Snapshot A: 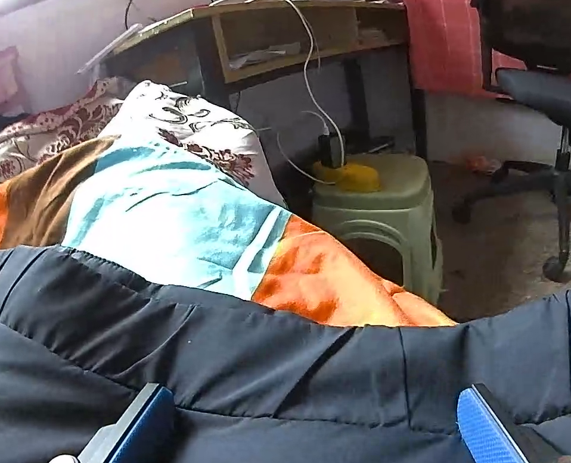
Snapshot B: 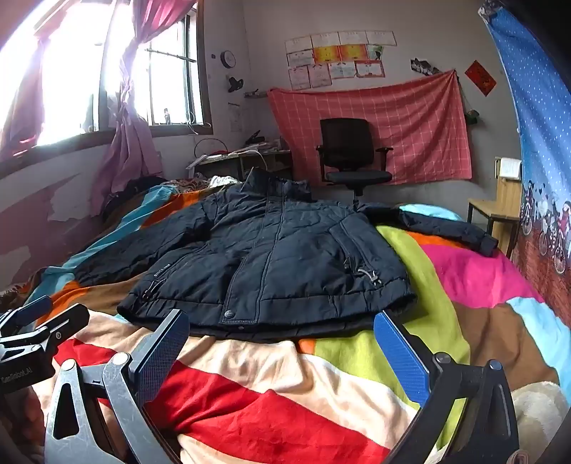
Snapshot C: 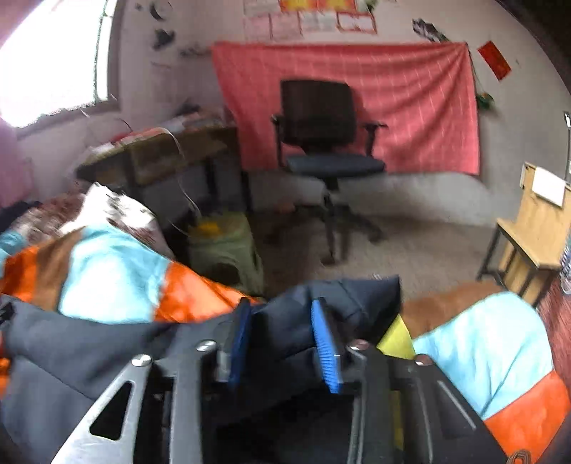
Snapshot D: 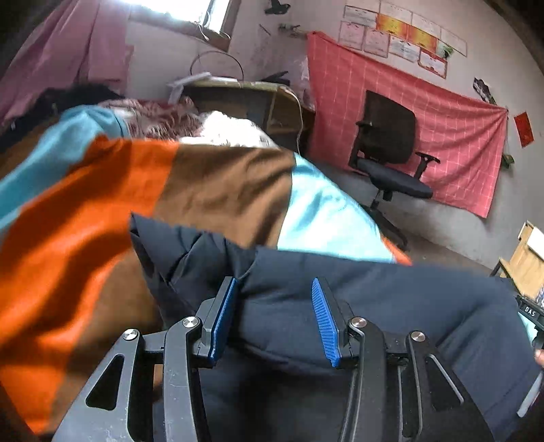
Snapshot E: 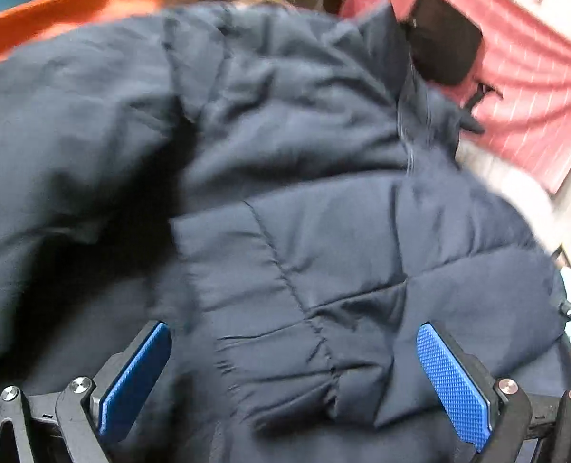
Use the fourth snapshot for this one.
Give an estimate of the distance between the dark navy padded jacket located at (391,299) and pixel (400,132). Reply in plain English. The actual distance between the dark navy padded jacket located at (391,299) and pixel (400,132) is close to 146.1cm.
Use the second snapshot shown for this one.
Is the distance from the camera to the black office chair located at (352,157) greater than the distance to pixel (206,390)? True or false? true
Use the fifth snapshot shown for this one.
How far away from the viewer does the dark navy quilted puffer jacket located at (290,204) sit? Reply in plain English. In camera coordinates, the dark navy quilted puffer jacket located at (290,204) has a depth of 15.9cm.
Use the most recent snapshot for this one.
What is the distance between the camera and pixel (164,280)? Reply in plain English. The distance between the camera and pixel (164,280) comes out to 14.4cm.
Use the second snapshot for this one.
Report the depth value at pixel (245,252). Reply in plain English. The depth of pixel (245,252) is 44.5cm.
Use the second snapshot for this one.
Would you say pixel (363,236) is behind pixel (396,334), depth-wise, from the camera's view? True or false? true
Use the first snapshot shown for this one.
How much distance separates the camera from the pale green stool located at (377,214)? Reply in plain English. The camera sees the pale green stool located at (377,214) at a depth of 66.0cm.
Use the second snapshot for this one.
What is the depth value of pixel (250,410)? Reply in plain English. The z-distance from the camera to pixel (250,410) is 17.4cm.
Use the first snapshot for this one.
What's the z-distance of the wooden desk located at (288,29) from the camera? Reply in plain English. The camera is separated from the wooden desk located at (288,29) by 69.2cm.
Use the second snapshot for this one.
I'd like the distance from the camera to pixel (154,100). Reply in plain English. The estimated depth of pixel (154,100) from the camera is 99.7cm.
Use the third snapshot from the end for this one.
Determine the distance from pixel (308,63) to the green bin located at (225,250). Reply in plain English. The distance of pixel (308,63) from the green bin located at (225,250) is about 127.3cm.
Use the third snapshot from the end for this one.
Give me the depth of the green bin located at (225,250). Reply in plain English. The green bin located at (225,250) has a depth from the camera of 73.6cm.
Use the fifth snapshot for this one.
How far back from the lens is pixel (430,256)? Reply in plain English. The distance between the camera and pixel (430,256) comes out to 16.2cm.
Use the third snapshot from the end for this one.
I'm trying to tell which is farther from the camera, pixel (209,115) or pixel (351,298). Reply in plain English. Between pixel (209,115) and pixel (351,298), the object deeper in the scene is pixel (209,115).
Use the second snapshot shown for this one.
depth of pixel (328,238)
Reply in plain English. The scene depth at pixel (328,238) is 43.7cm.
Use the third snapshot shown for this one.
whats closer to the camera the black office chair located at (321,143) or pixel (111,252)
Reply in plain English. Looking at the black office chair located at (321,143) and pixel (111,252), what sits nearer the lens is pixel (111,252).
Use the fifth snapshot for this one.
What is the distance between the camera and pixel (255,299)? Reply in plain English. The distance between the lens and pixel (255,299) is 13.6cm.
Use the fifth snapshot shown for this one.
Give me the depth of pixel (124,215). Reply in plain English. Pixel (124,215) is at a depth of 14.9cm.
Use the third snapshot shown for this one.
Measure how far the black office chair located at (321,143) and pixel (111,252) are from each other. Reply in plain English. Pixel (111,252) lies at a distance from the black office chair located at (321,143) of about 125.5cm.
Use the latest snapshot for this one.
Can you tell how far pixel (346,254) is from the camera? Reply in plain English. The distance between the lens and pixel (346,254) is 15.0cm.
